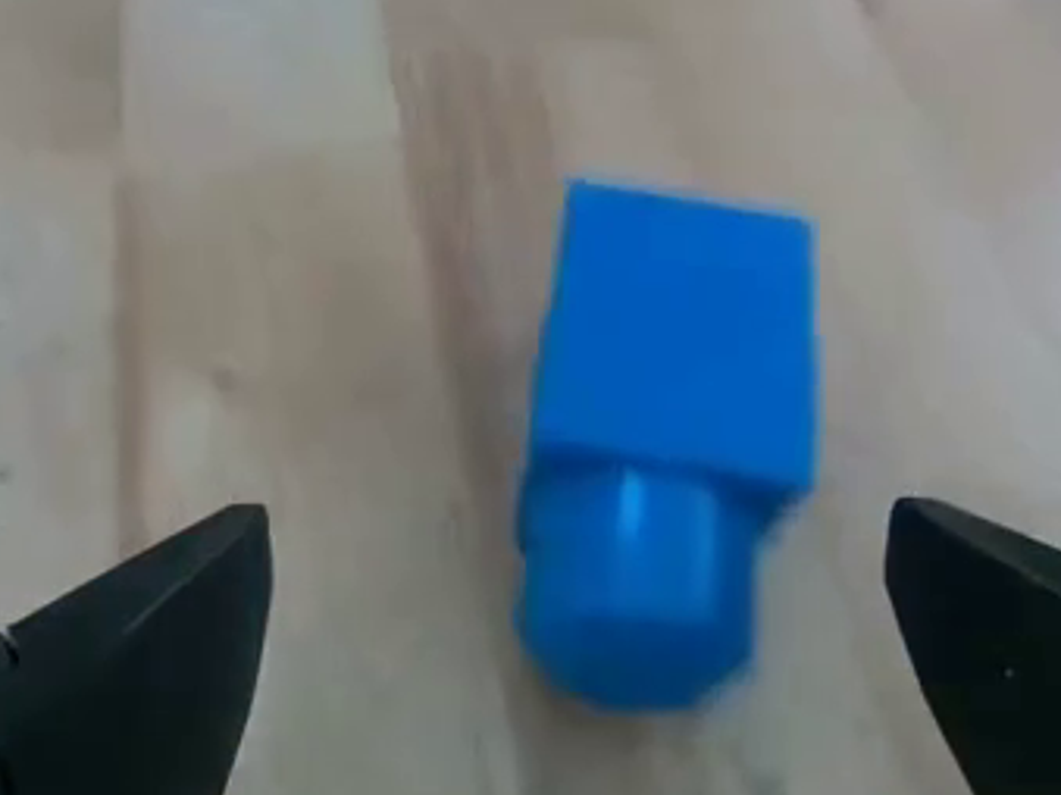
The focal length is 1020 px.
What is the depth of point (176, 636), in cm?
8.2
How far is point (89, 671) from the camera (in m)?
0.07
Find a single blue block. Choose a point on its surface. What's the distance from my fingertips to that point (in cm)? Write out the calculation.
Where the fingertips would meet: at (572, 534), depth ~ 11.0 cm
Single blue block: at (668, 446), depth ~ 11.2 cm
Ahead = object depth - fingertip depth = 11.2 - 11.0 = 0.2 cm
Right of the fingertips ~ 1.1 cm
Down from the fingertips ~ -0.9 cm
Total distance = sqrt(ahead**2 + right**2 + down**2) = sqrt(0.2**2 + 1.1**2 + (-0.9)**2) = 1.4 cm
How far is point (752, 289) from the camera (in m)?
0.12
